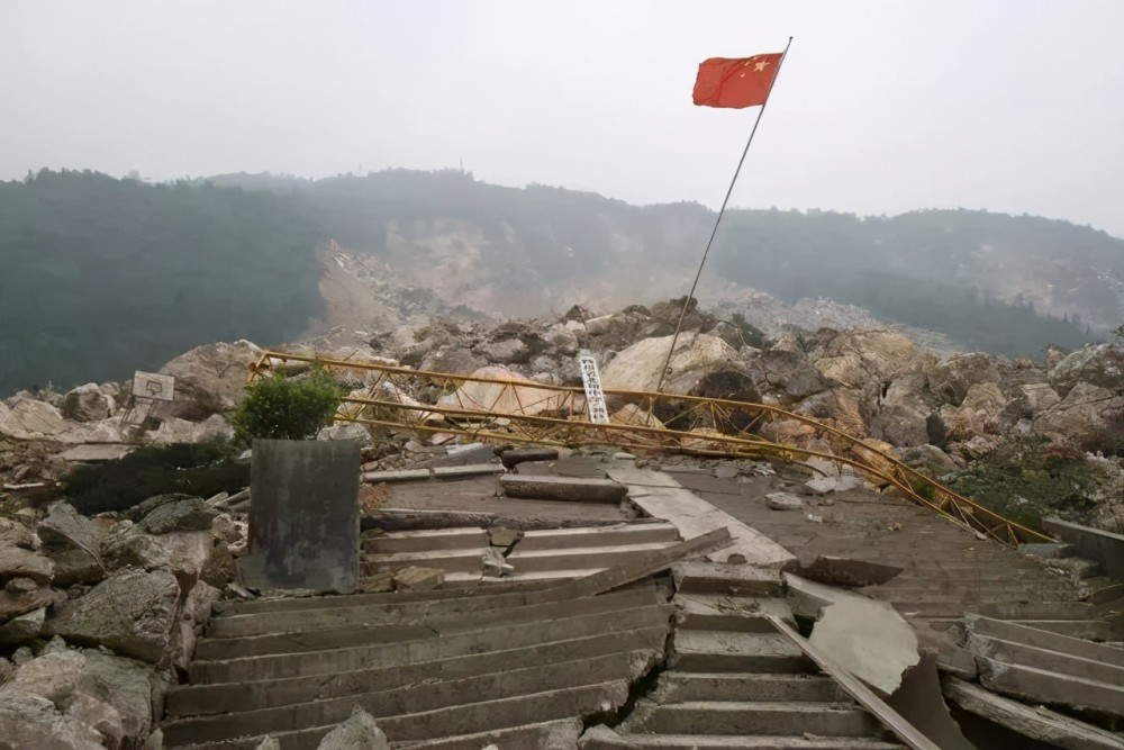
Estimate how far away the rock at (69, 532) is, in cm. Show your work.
Edges: (37, 527), (101, 541)
True span: about 37.3 cm
Span in the image = sqrt((101 - 37)^2 + (541 - 527)^2) = 66 px
Focal length: about 610 px
Depth = focal length * true span / span in the image = 610 * 37.3 / 66 = 344.7 cm
